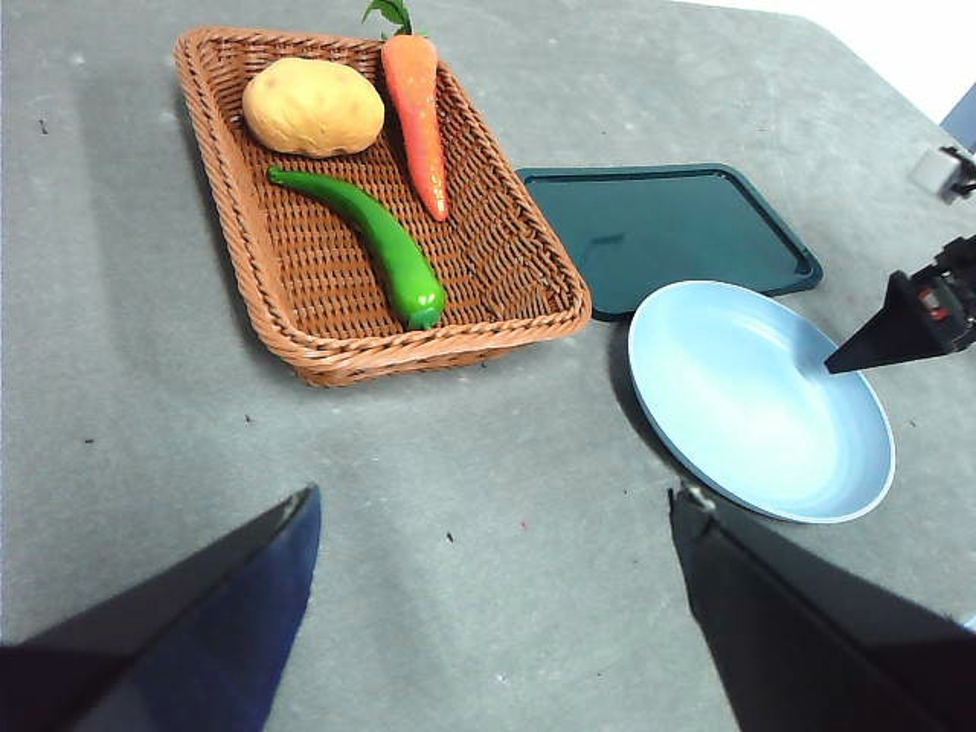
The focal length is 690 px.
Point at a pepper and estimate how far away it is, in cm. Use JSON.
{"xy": [375, 235], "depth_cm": 42.7}
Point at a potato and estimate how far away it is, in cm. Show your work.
Location: (311, 105)
Endpoints: (244, 100), (384, 117)
Span in pixels = sqrt((384 - 244)^2 + (117 - 100)^2) = 141 px
True span: about 9.0 cm
Distance from the camera = focal length * true span / span in pixels = 690 * 9.0 / 141 = 44.0 cm
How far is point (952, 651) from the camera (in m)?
0.064
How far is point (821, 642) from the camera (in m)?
0.084
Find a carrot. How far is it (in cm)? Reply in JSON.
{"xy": [417, 105], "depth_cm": 48.9}
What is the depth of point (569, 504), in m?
0.395
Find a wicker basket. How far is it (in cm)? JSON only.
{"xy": [517, 261], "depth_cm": 44.8}
